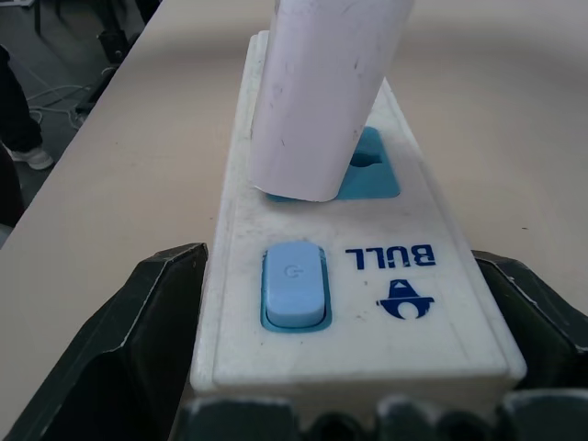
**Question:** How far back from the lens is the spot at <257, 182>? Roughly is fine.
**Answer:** 8 cm.

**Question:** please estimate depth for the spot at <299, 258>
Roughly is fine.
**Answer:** 7 cm.

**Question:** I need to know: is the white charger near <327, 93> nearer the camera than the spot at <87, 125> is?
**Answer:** Yes.

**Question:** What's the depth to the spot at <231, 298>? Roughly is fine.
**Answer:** 7 cm.

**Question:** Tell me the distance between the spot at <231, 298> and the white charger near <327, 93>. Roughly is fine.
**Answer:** 4 cm.

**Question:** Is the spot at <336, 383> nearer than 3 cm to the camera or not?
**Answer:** No.

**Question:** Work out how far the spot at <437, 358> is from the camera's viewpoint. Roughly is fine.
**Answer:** 6 cm.

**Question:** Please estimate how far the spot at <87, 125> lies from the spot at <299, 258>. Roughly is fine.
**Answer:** 18 cm.

